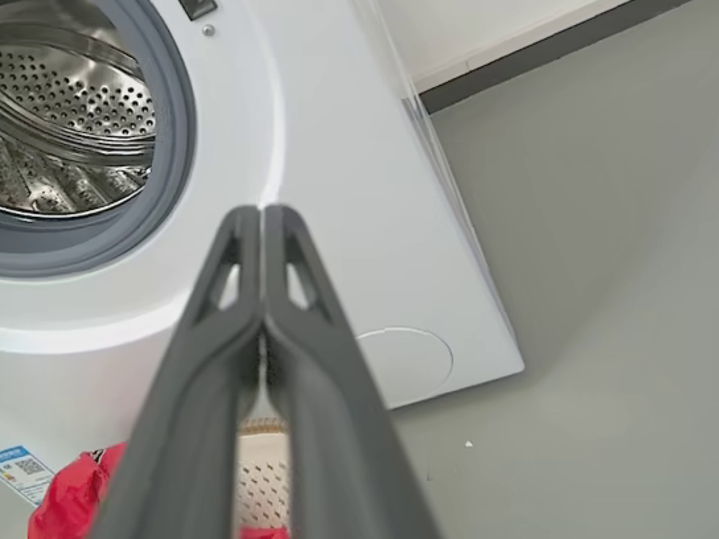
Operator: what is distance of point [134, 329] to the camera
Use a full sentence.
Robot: From the lens, point [134, 329] is about 0.618 meters away.
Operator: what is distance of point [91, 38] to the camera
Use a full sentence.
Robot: From the lens, point [91, 38] is about 0.800 meters away.
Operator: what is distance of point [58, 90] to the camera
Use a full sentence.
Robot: From the lens, point [58, 90] is about 0.841 meters away.
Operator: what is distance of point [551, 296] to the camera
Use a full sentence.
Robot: From the lens, point [551, 296] is about 0.774 meters away.
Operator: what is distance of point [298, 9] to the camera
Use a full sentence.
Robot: From the lens, point [298, 9] is about 0.422 meters away.
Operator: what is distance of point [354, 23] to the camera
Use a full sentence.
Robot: From the lens, point [354, 23] is about 0.433 meters away.
